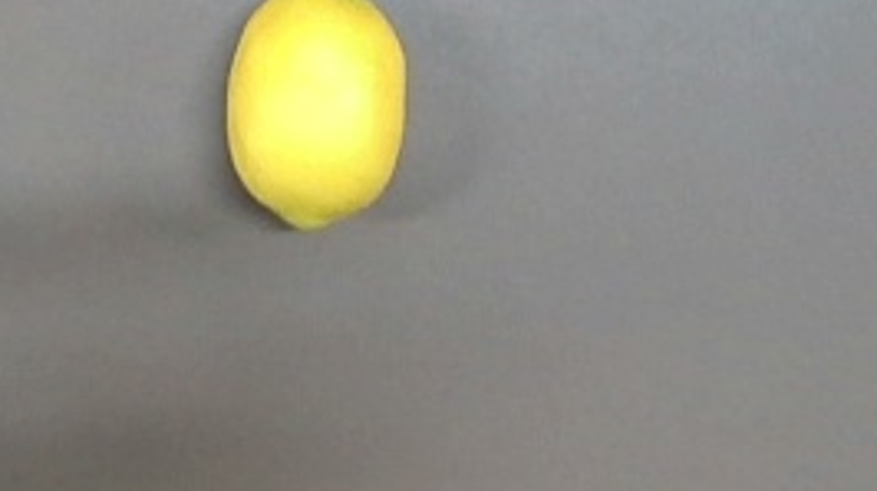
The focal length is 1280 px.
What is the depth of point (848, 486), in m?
0.51
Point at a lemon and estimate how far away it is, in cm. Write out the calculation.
Position in the image: (321, 100)
Edges: (225, 95), (407, 95)
Apparent size = 407 - 225 = 182 px
True size ≈ 6.2 cm
Distance = focal length * true size / apparent size = 1280 * 6.2 / 182 = 43.6 cm
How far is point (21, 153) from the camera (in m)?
0.49
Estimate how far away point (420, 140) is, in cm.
48.5
